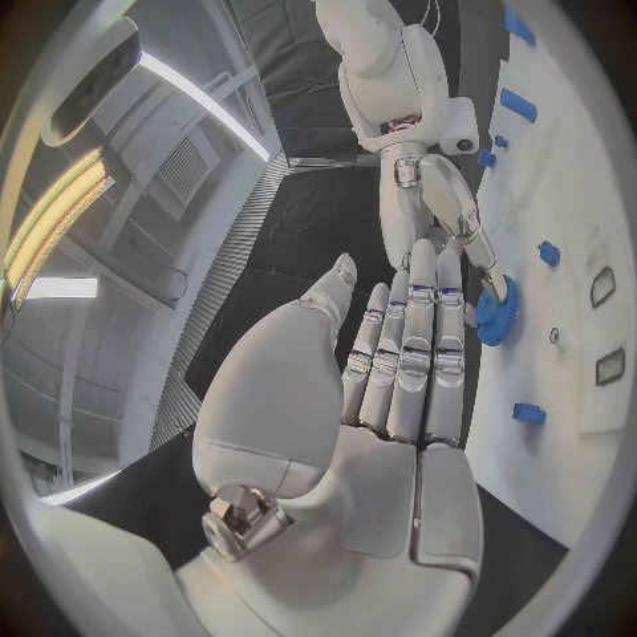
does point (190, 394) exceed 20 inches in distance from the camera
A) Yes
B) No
A

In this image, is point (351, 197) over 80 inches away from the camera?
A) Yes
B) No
B

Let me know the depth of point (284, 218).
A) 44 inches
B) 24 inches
A

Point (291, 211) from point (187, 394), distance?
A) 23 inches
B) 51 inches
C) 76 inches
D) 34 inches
B

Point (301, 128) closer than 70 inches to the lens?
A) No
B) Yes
B

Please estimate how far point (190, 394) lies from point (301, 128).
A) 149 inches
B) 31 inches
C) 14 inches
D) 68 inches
D

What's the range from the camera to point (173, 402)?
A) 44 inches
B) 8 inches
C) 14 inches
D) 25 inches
A

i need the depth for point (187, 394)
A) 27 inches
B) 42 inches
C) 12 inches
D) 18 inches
B

